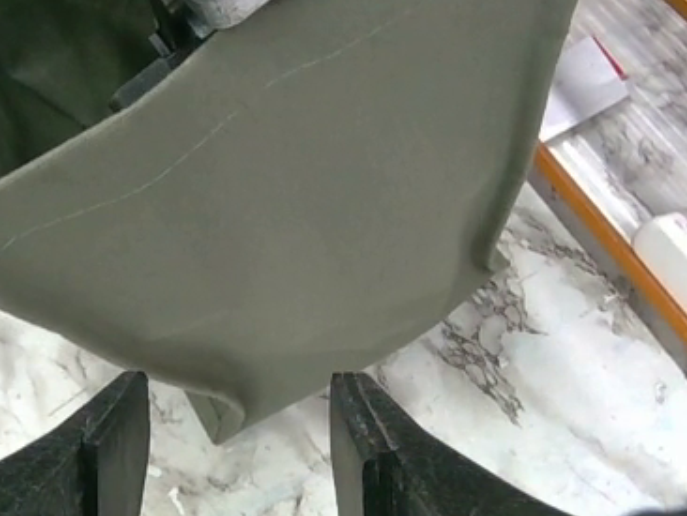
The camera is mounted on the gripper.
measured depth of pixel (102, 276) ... 9.1 inches
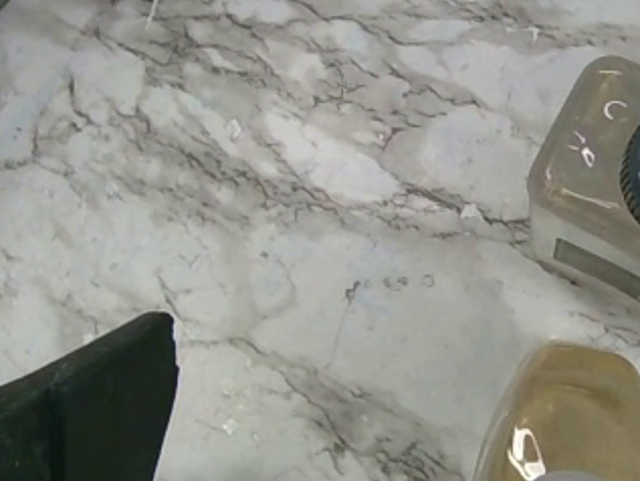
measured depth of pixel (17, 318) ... 16.4 inches
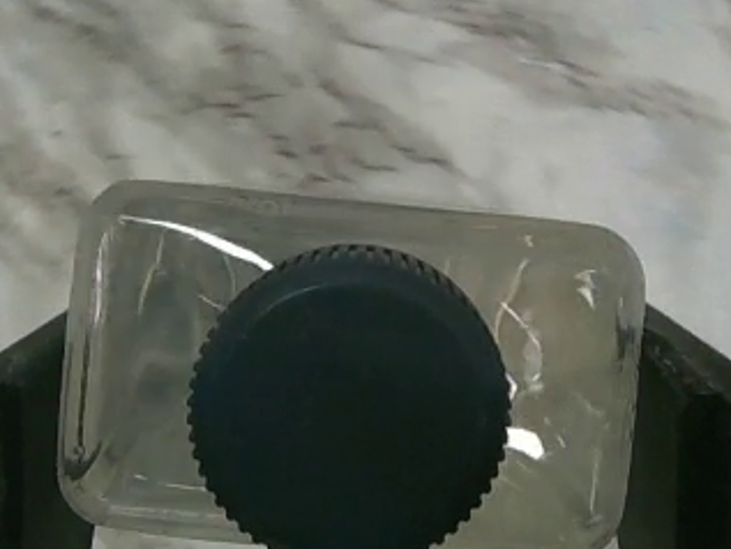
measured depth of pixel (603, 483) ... 4.7 inches
